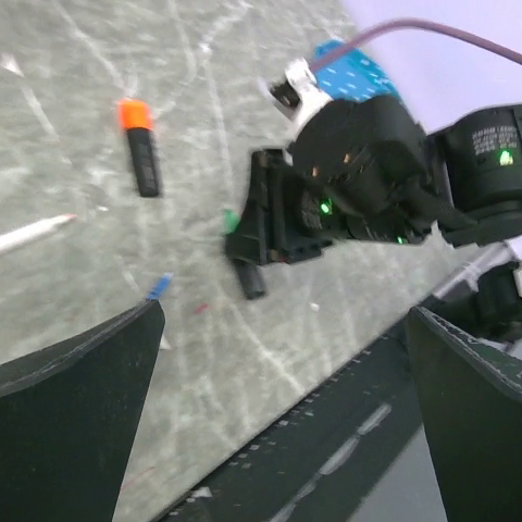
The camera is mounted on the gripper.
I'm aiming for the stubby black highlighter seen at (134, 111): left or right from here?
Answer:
left
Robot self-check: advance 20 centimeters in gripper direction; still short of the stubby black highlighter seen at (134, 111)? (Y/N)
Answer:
Y
